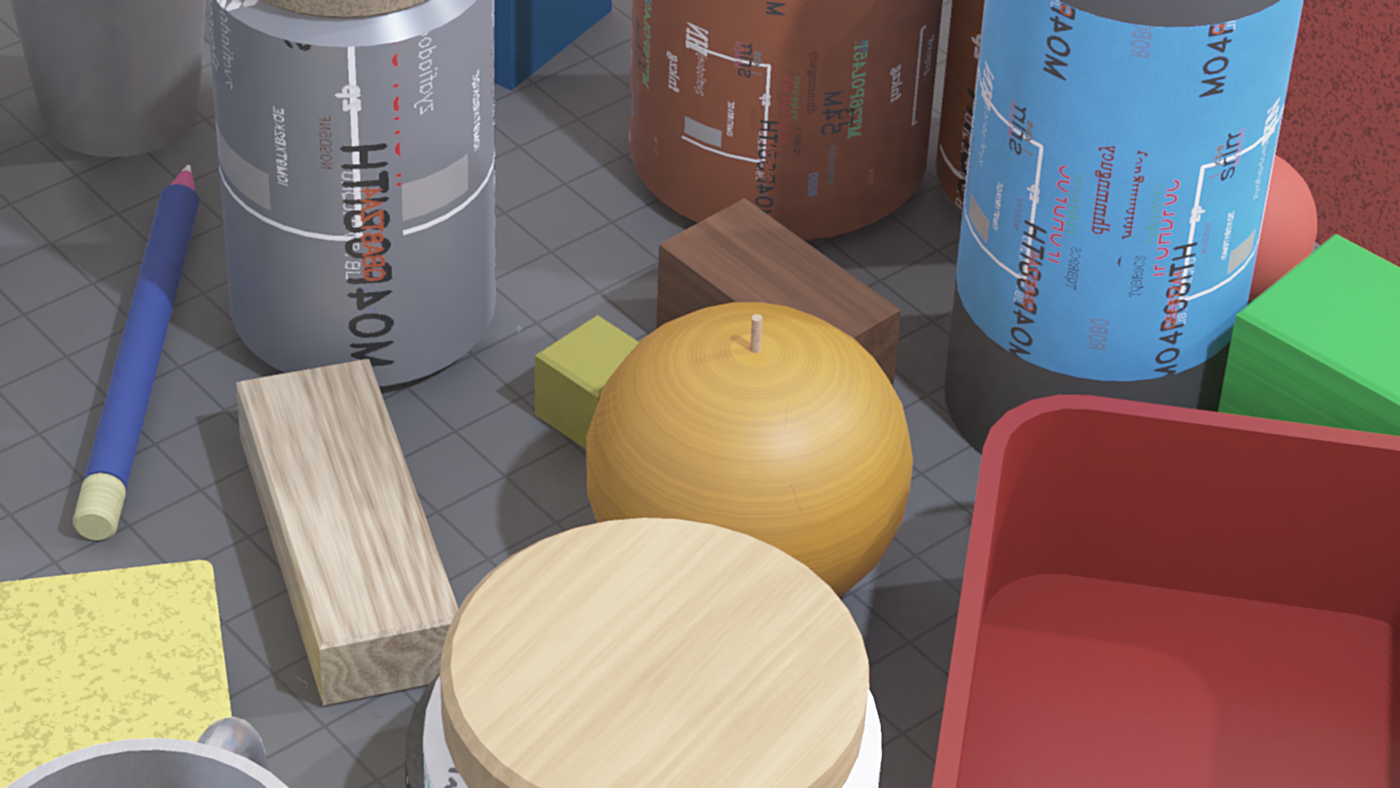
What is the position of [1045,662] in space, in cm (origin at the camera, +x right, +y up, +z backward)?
(8.5, -6.6, -84.4)

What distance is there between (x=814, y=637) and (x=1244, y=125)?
0.238 m

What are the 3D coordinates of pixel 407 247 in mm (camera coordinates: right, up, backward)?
(-75, 38, -879)

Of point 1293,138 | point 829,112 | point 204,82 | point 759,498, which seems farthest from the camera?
point 1293,138

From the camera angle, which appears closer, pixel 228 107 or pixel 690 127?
pixel 228 107

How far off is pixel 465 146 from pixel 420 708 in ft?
0.529

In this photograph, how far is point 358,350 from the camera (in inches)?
35.35

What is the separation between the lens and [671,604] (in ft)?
2.127

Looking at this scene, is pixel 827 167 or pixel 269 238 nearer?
pixel 269 238

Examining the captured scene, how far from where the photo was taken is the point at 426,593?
829 mm

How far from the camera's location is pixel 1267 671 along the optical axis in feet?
2.770

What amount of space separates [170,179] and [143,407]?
106 mm

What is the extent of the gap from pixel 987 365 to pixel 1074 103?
0.094 metres

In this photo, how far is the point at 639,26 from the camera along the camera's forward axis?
0.946 metres

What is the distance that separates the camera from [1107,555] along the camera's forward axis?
33.88 inches

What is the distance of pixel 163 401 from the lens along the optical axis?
90.9cm

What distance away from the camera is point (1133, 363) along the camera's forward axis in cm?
86.4
